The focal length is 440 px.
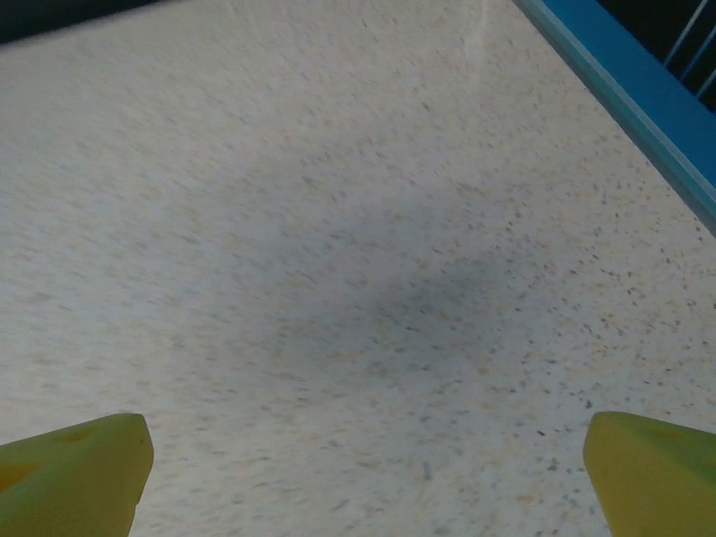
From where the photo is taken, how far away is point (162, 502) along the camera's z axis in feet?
0.69

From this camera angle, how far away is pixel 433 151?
0.966ft

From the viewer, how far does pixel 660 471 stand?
2.81 inches

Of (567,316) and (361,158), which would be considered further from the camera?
(361,158)

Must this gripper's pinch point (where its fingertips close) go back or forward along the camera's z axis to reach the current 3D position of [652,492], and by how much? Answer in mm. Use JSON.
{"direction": "back", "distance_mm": 20}

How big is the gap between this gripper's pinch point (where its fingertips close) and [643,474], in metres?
0.05

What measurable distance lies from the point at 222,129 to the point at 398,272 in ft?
0.58

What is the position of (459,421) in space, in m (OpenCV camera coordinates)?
(0.049, 0.073, 0.215)

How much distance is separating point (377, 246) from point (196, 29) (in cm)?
27.9

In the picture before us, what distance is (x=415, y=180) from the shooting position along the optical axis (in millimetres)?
285

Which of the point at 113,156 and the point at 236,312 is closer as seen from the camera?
the point at 236,312

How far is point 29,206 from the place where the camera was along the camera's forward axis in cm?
30.7

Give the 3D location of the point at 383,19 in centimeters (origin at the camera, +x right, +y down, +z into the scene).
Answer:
(2.0, -21.2, 36.4)

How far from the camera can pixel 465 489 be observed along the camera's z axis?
0.658ft

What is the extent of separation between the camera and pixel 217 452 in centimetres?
21.9

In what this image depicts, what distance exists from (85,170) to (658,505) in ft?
1.21

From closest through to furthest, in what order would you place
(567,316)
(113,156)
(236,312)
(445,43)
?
(567,316) → (236,312) → (113,156) → (445,43)

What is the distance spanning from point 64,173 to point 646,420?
14.73 inches

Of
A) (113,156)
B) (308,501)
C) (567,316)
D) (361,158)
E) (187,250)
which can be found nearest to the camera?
(308,501)

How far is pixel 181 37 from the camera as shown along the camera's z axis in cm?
38.0

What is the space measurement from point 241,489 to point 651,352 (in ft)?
0.71

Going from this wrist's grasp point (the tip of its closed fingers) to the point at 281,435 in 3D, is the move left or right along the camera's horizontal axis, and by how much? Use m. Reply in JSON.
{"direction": "left", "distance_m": 0.041}

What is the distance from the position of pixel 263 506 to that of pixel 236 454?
0.092 ft

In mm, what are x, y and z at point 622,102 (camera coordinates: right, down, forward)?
(183, -119, 302)

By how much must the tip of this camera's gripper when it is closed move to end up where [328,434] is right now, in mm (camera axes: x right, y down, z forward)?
(-17, 46, 125)

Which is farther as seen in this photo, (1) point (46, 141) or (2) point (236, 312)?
(1) point (46, 141)

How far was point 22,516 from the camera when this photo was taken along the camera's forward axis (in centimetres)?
6.1
